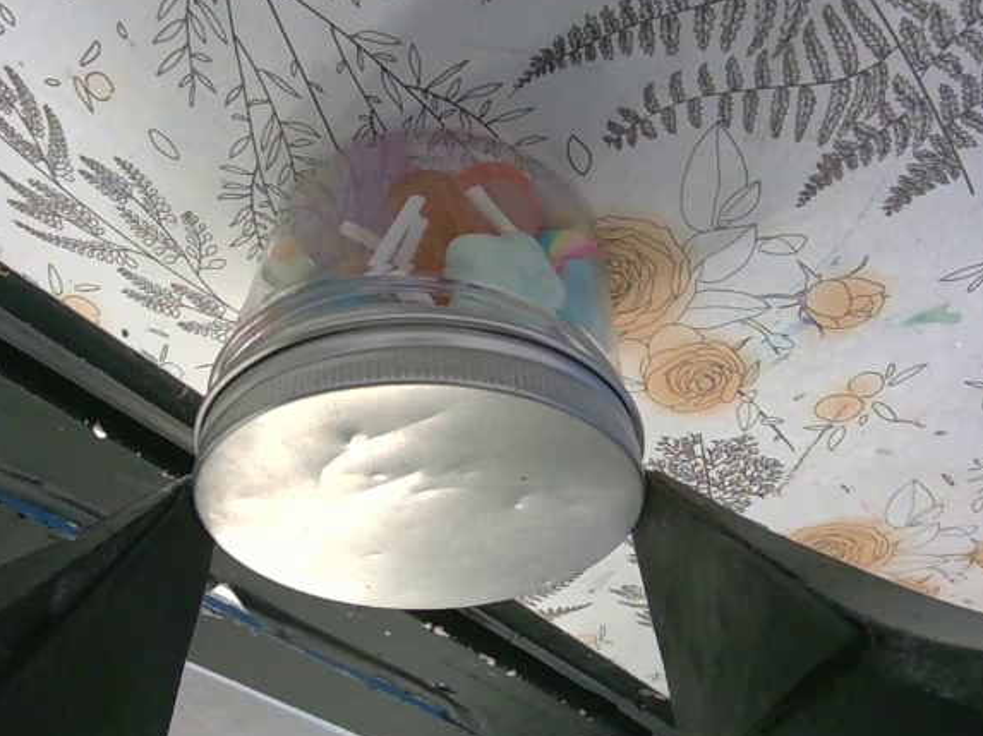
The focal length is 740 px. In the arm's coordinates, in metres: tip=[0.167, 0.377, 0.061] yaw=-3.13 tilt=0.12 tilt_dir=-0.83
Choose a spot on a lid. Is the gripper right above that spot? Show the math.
Lid: pixel (421, 450)
Going straight down, the gripper lands at: (421, 489)
Gap right in the picture ≈ 0.002 m
Gap up in the picture ≈ 0.031 m
Picture right, in the arm's axes = (cos(yaw), sin(yaw)) = (cos(-3.13), sin(-3.13)) = (-1.000, -0.012)
Picture up, in the arm's axes = (-sin(yaw), cos(yaw)) = (0.012, -1.000)
Move = gap right × picture right + gap up × picture up = 0.002 × (-1.000, -0.012) + 0.031 × (0.012, -1.000) = (-0.002, -0.031) m
Goal = tip + move = (0.167, 0.377) + (-0.002, -0.031) = (0.165, 0.346) m
Length of the move = √((-0.002)² + (-0.031)²) = 0.031 m
Lined up (within 0.02 m)? 0.031 ≥ 0.02, so no
